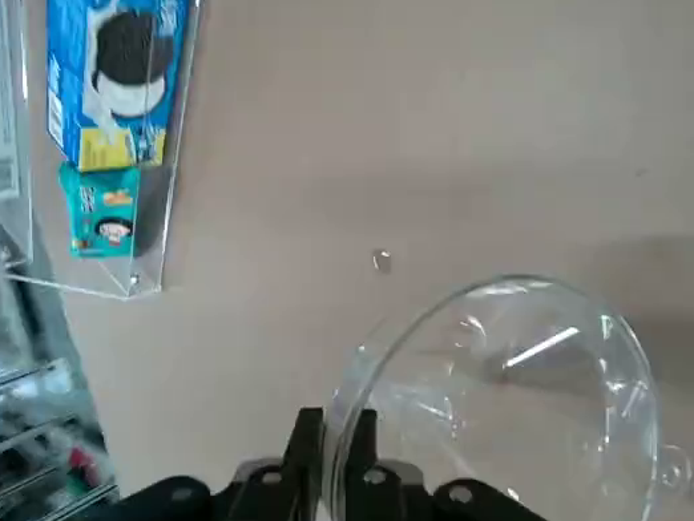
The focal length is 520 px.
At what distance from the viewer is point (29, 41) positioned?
36.2 cm

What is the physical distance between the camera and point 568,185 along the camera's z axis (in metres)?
0.221

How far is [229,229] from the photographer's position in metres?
0.386

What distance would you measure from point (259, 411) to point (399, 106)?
27.0cm

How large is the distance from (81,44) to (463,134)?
24.6cm

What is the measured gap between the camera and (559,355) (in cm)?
18.9

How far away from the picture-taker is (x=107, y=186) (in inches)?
15.43

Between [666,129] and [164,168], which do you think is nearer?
[666,129]

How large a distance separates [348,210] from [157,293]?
253 mm

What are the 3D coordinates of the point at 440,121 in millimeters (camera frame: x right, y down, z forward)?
(46, -68, 254)

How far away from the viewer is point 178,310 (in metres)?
0.462

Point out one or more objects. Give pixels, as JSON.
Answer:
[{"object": "clear funnel", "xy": [509, 395]}]

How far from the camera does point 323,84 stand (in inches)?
11.64

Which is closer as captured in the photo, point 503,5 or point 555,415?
point 555,415

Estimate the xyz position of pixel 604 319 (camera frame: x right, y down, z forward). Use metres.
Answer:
(0.096, 0.022, 0.188)

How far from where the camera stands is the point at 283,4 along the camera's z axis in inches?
11.85

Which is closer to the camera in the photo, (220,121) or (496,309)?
(496,309)

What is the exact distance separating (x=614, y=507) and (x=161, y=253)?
1.278 ft
